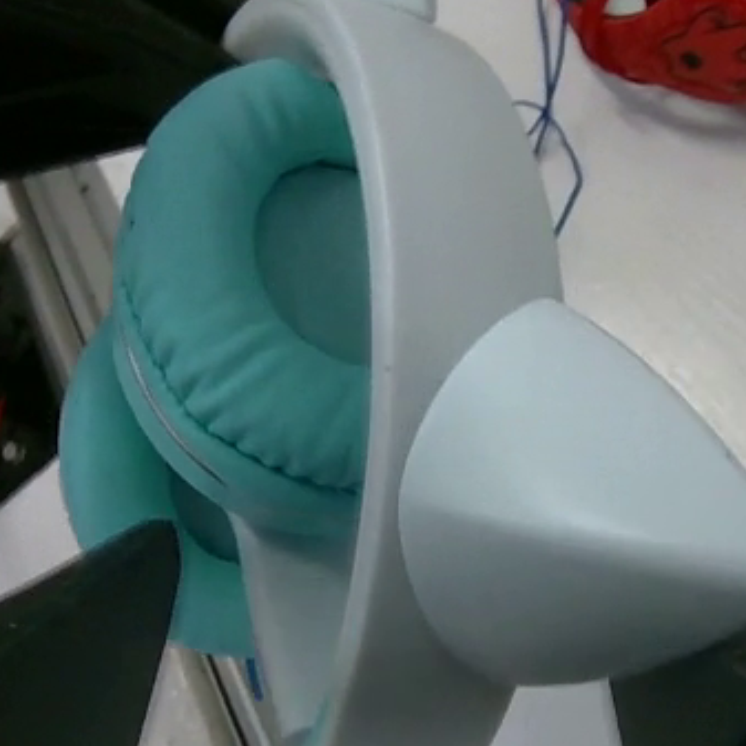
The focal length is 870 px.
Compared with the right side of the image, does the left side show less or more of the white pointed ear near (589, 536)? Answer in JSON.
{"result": "less"}
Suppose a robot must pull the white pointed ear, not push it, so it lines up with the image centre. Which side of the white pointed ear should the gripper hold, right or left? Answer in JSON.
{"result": "left"}
